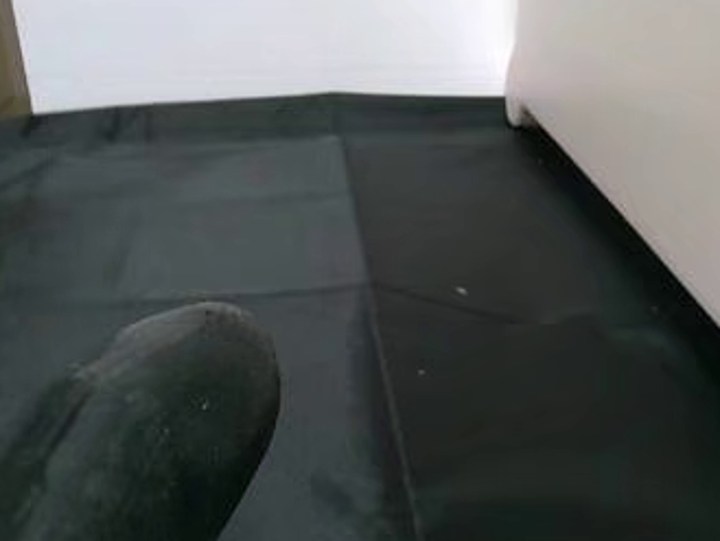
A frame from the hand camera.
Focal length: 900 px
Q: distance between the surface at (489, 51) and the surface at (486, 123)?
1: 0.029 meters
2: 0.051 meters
2
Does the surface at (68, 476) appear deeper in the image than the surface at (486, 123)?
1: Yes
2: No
2
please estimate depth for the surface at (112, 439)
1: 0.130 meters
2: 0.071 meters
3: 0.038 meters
2
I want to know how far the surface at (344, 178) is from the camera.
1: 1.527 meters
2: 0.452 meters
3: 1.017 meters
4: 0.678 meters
2
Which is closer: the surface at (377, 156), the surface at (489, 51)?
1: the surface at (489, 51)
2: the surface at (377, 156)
2
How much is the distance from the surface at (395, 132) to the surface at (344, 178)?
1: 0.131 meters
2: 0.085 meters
2
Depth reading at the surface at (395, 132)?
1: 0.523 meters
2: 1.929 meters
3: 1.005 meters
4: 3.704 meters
1
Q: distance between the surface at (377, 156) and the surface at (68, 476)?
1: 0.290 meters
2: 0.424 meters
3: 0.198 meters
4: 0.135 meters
2
